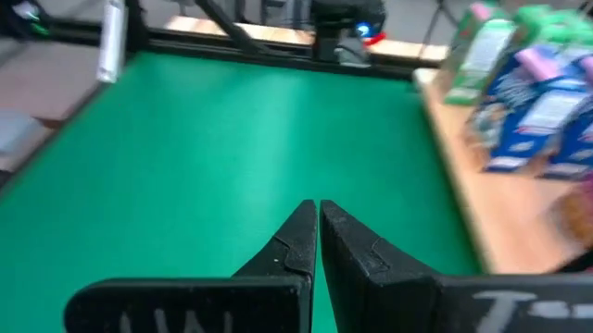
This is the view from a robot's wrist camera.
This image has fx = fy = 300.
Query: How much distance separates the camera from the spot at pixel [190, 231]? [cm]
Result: 32.4
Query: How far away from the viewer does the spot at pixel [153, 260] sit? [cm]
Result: 29.9
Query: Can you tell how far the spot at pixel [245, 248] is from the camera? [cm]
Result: 31.5
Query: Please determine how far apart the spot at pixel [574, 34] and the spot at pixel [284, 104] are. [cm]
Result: 38.5
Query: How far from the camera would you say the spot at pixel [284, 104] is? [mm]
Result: 497
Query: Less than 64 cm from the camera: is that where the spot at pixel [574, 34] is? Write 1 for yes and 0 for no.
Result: 1
